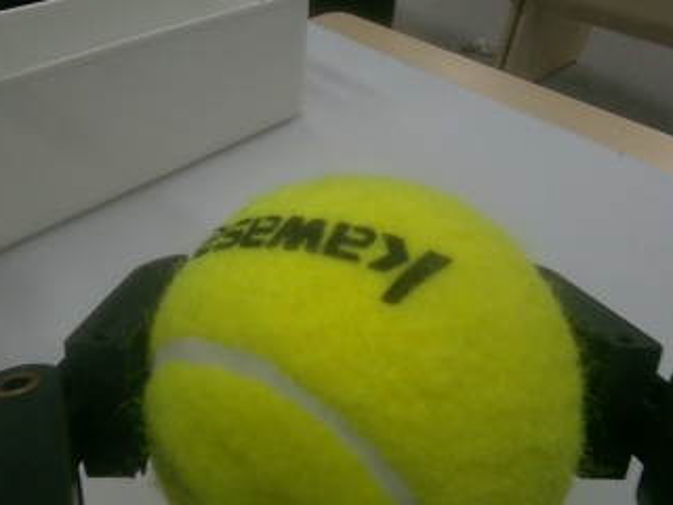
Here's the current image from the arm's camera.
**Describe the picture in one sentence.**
A yellow-green tennis ball with black lettering sits between two black gripper fingers, with a white box on a pale table behind it.

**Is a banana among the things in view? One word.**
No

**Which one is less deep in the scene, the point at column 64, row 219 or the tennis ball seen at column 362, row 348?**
the tennis ball seen at column 362, row 348

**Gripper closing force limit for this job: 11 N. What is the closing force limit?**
The closing force limit is 11 N.

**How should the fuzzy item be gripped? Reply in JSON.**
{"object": "tennis ball", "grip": "hold on opposite sides near its middle", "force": "gentle but firm"}

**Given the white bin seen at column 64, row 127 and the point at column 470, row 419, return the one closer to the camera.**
the point at column 470, row 419

